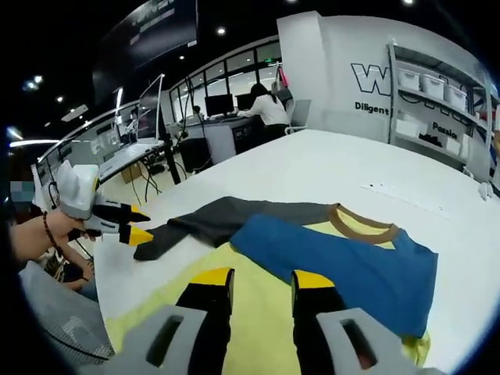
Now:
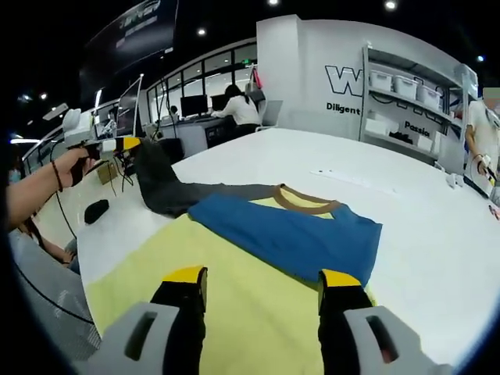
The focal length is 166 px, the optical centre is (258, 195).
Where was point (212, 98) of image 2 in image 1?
[238, 97]
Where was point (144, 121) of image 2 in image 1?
[167, 121]
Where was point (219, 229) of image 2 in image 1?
[272, 267]
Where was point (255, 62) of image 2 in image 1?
[279, 60]
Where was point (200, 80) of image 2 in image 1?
[223, 80]
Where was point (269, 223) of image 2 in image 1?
[331, 258]
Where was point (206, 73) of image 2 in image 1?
[229, 73]
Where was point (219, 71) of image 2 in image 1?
[242, 70]
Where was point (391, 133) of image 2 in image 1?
[420, 135]
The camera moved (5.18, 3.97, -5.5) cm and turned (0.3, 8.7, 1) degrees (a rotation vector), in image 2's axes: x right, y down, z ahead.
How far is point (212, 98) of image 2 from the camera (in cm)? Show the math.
Match in image 1: (238, 97)
Lens distortion: too large to triangulate
Estimated depth ≈ 342.9 cm
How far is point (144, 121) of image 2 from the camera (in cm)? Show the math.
Match in image 1: (167, 121)
Lens distortion: too large to triangulate
Estimated depth ≈ 434.0 cm
